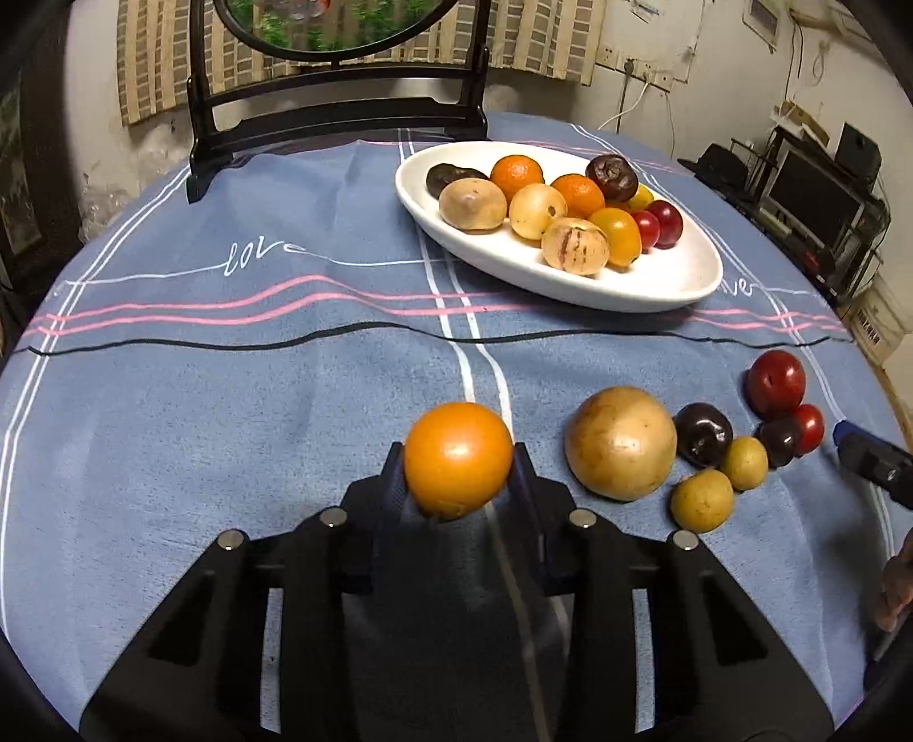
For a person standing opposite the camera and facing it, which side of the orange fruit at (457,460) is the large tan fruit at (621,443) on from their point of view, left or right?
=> left
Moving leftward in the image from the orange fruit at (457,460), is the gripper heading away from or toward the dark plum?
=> away from
